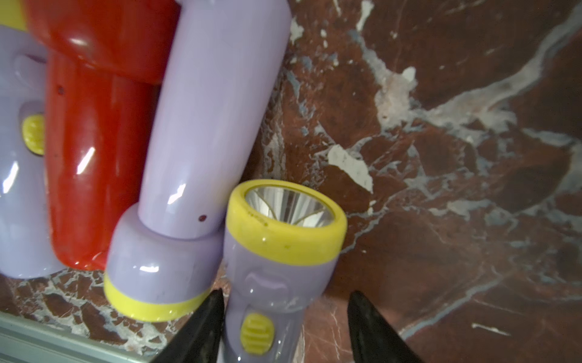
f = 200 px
my fingertips and the lilac flashlight located at (x=283, y=251), less than 7 cm apart? Yes or no? yes
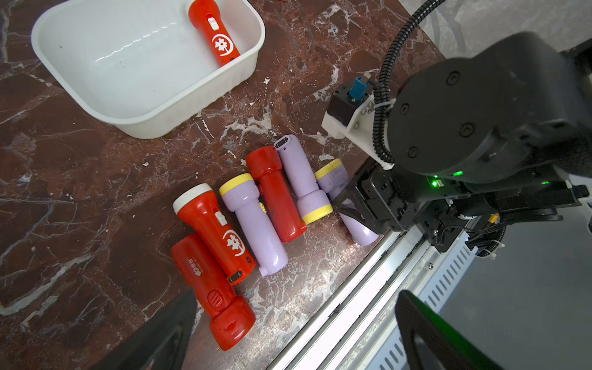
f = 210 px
my fingertips and the aluminium rail, less than 10 cm apart? Yes or no? no
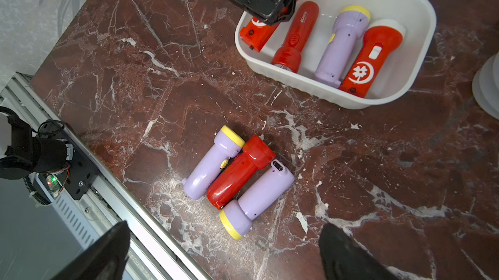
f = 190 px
my fingertips and the red flashlight located at (x=296, y=38), less than 20 cm apart? Yes or no? no
